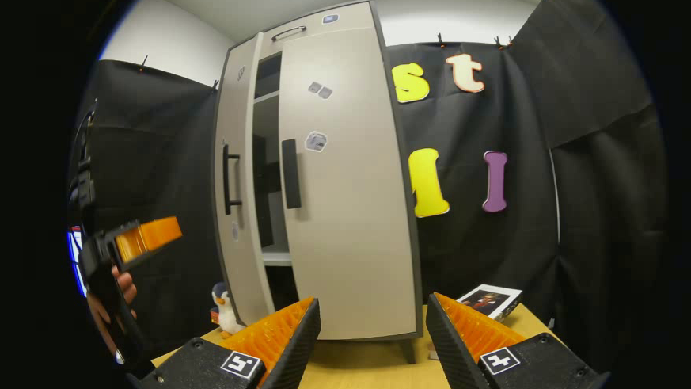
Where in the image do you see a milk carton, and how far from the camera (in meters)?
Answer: I can't answer that: there isn't a milk carton in the photo.
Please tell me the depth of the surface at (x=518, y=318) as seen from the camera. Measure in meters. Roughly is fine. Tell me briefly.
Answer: Roughly 0.45 meters.
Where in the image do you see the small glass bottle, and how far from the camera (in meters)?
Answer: No small glass bottle in view, so I can't say.
